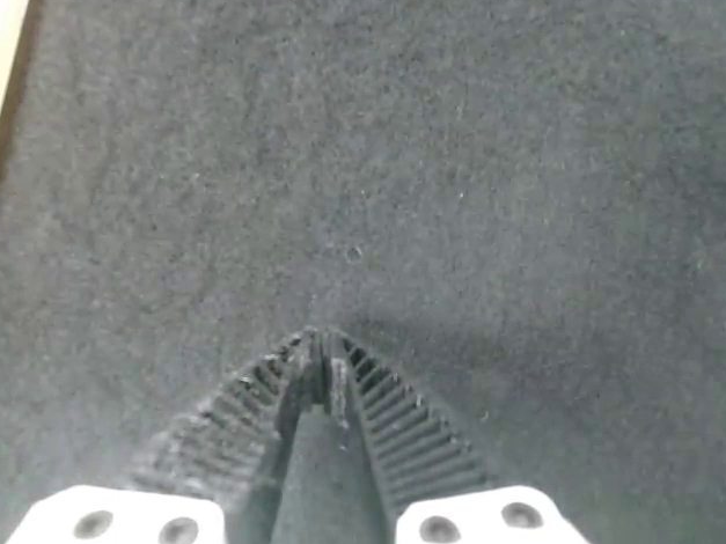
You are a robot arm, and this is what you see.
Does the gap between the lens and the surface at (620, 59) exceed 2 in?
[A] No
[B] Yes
B
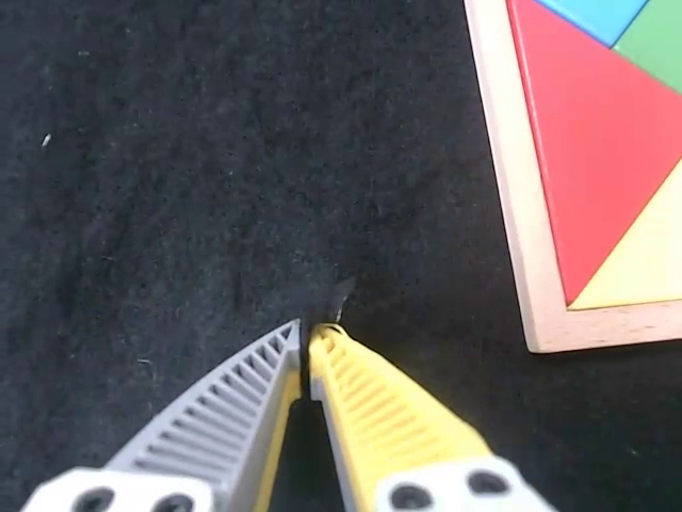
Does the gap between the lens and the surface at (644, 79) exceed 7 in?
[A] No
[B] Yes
A
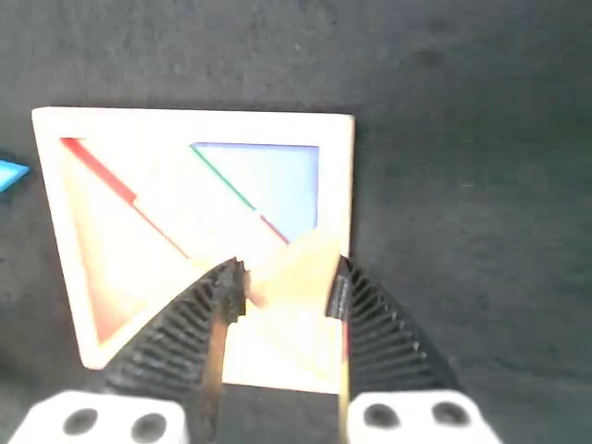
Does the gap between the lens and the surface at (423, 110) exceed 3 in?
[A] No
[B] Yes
B
